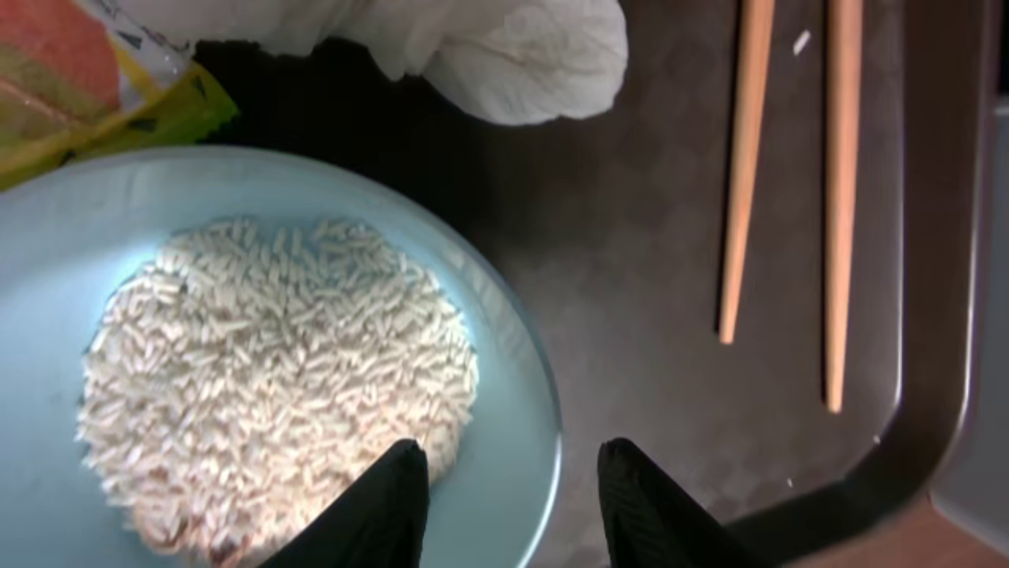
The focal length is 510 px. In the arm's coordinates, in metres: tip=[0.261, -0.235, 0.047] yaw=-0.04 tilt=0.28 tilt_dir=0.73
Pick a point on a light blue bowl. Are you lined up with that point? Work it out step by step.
Light blue bowl: pixel (237, 205)
Where the gripper would land: (472, 374)
Offset right in the picture ≈ -0.052 m
Offset up in the picture ≈ 0.045 m
Picture right, in the arm's axes = (cos(yaw), sin(yaw)) = (cos(-0.04), sin(-0.04)) = (0.999, -0.040)
Picture up, in the arm's axes = (-sin(yaw), cos(yaw)) = (0.040, 0.999)
Move = offset right × picture right + offset up × picture up = -0.052 × (0.999, -0.040) + 0.045 × (0.040, 0.999) = (-0.050, 0.047) m
New position = tip + move = (0.261, -0.235) + (-0.050, 0.047) = (0.211, -0.188) m
Length of the move = √((-0.050)² + 0.047²) = 0.069 m
Lined up (within 0.02 m)? 0.069 ≥ 0.02, so no
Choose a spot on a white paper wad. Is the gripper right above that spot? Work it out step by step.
White paper wad: pixel (491, 46)
Where the gripper would land: (472, 374)
Offset right in the picture ≈ 0.003 m
Offset up in the picture ≈ 0.077 m
Picture right, in the arm's axes = (cos(yaw), sin(yaw)) = (cos(-0.04), sin(-0.04)) = (0.999, -0.040)
Picture up, in the arm's axes = (-sin(yaw), cos(yaw)) = (0.040, 0.999)
Move = offset right × picture right + offset up × picture up = 0.003 × (0.999, -0.040) + 0.077 × (0.040, 0.999) = (0.006, 0.077) m
New position = tip + move = (0.261, -0.235) + (0.006, 0.077) = (0.267, -0.158) m
Length of the move = √(0.006² + 0.077²) = 0.077 m
Lined up (within 0.02 m)? 0.077 ≥ 0.02, so no
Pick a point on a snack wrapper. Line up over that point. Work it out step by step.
Snack wrapper: pixel (71, 79)
Where the gripper would land: (472, 374)
Offset right in the picture ≈ -0.081 m
Offset up in the picture ≈ 0.071 m
Picture right, in the arm's axes = (cos(yaw), sin(yaw)) = (cos(-0.04), sin(-0.04)) = (0.999, -0.040)
Picture up, in the arm's axes = (-sin(yaw), cos(yaw)) = (0.040, 0.999)
Move = offset right × picture right + offset up × picture up = -0.081 × (0.999, -0.040) + 0.071 × (0.040, 0.999) = (-0.078, 0.074) m
New position = tip + move = (0.261, -0.235) + (-0.078, 0.074) = (0.183, -0.161) m
Length of the move = √((-0.078)² + 0.074²) = 0.108 m
Lined up before the move (within 0.02 m)? 0.108 ≥ 0.02, so no
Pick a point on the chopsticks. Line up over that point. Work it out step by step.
Chopsticks: pixel (749, 158)
Where the gripper would land: (472, 374)
Offset right in the picture ≈ 0.080 m
Offset up in the picture ≈ 0.055 m
Picture right, in the arm's axes = (cos(yaw), sin(yaw)) = (cos(-0.04), sin(-0.04)) = (0.999, -0.040)
Picture up, in the arm's axes = (-sin(yaw), cos(yaw)) = (0.040, 0.999)
Move = offset right × picture right + offset up × picture up = 0.080 × (0.999, -0.040) + 0.055 × (0.040, 0.999) = (0.082, 0.052) m
New position = tip + move = (0.261, -0.235) + (0.082, 0.052) = (0.343, -0.183) m
Length of the move = √(0.082² + 0.052²) = 0.097 m
Lined up before the move (within 0.02 m)? 0.097 ≥ 0.02, so no
